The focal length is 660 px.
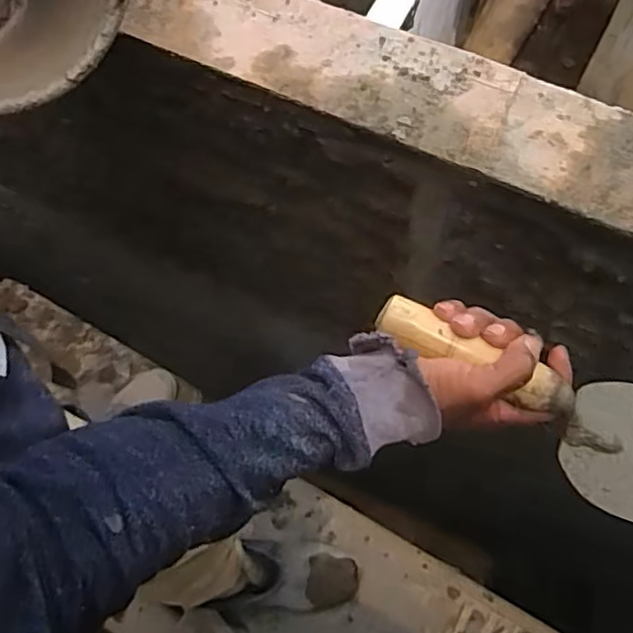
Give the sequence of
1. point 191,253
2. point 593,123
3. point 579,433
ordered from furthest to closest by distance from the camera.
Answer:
point 191,253 > point 593,123 > point 579,433

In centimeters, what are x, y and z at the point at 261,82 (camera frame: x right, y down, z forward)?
(-5.3, -22.6, 61.3)

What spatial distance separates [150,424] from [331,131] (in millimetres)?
349

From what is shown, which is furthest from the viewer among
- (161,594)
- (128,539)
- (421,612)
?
(421,612)

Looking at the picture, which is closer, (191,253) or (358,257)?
(358,257)

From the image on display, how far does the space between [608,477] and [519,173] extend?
264 mm

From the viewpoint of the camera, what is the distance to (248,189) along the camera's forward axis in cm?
87.9

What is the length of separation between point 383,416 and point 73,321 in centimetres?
107.6

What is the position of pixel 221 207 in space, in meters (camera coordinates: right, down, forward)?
(-0.144, -0.169, 0.992)

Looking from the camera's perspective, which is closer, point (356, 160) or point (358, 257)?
point (356, 160)

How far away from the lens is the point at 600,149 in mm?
568

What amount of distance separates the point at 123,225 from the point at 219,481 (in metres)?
1.078

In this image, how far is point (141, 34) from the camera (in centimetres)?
64.0

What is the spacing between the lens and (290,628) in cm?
119.1

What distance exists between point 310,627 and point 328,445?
0.888 m

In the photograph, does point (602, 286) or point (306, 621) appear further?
point (306, 621)

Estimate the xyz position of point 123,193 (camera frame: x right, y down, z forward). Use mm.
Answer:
(-341, -220, 1160)

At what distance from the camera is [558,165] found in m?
0.568

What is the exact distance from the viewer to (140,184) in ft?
3.547

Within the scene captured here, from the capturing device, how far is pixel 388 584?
114.4cm

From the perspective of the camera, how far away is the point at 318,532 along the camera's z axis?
3.887 ft

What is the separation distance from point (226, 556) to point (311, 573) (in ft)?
1.104

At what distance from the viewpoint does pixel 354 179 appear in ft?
2.312
